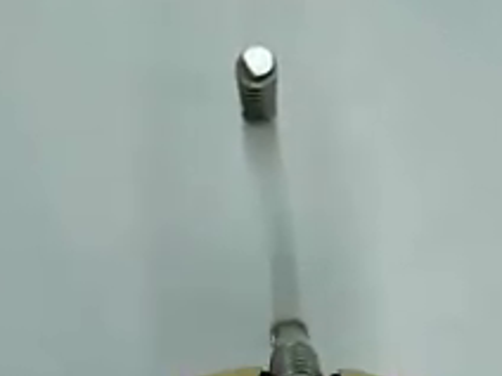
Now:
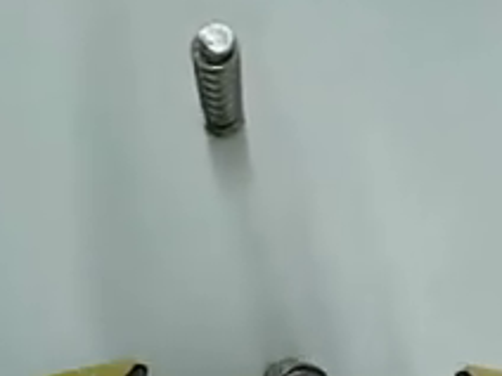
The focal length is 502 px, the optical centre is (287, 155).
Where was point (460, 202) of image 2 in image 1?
[455, 208]
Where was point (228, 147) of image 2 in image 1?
[261, 134]
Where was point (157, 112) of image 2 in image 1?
[202, 96]
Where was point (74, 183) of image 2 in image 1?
[124, 152]
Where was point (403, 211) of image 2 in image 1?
[404, 210]
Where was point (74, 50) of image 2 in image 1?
[130, 28]
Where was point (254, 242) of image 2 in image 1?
[274, 221]
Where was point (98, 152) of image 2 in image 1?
[147, 127]
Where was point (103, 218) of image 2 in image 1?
[147, 186]
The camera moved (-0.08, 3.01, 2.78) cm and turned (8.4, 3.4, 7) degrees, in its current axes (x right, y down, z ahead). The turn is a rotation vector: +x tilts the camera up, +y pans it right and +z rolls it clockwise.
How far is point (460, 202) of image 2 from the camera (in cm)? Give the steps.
Match in image 1: (455, 208)
Lens distortion: too large to triangulate
Estimated depth ≈ 19.7 cm
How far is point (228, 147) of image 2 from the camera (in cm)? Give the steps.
Match in image 1: (261, 134)
Lens distortion: small
Without the rotation = (261, 134) rotated by (-8.4, -3.4, -7) degrees = (233, 213)
Parallax in y = 213 - 147 = 66 px
Pixels from centre = 213 - 155 = 58 px
Depth = (focal length × move down - pixels from centre × move ahead) / parallax = (502 × 3.01 - 58 × 2.78) / 66 = (1511.02 - 161.24) / 66 = 1349.78 / 66 = 20.5 cm
